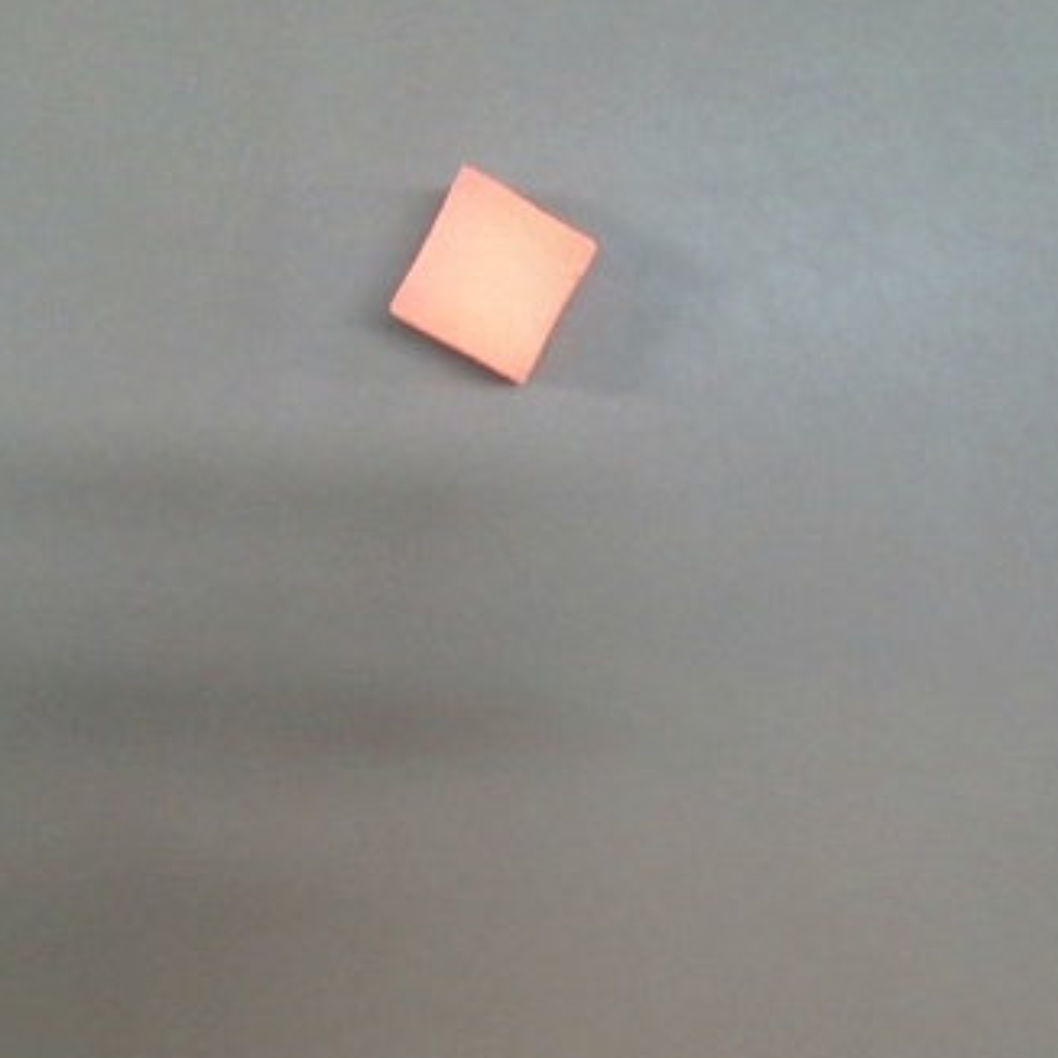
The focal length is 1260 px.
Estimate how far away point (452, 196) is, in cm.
49.5
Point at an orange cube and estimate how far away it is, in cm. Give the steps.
Pixel: (491, 277)
Edge pixels: (454, 349), (532, 203)
Size in pixels = √((532 - 454)² + (349 - 203)²) = 166 px
True size ≈ 6.5 cm
Depth = focal length × true size / size in pixels = 1260 × 6.5 / 166 = 49.3 cm
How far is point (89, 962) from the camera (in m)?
0.631
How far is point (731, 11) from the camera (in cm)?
52.2
